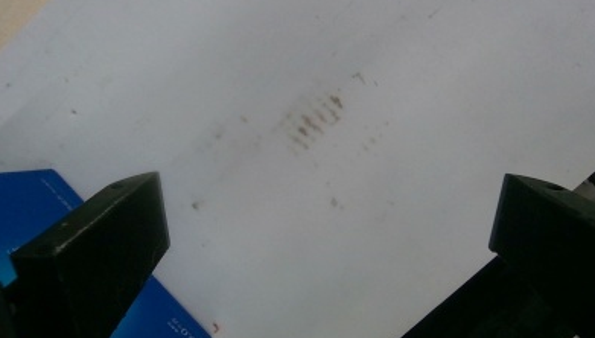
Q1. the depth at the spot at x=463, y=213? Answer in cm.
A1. Its depth is about 34.7 cm.

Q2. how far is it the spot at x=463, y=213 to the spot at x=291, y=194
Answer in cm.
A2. Approximately 18.2 cm.

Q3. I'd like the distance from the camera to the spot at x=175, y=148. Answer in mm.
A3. Depth: 337 mm.

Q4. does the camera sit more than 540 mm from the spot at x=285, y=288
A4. no

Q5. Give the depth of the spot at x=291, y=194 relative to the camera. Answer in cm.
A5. The depth is 34.3 cm.

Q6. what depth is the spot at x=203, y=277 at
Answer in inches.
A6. Close to 13.7 in.

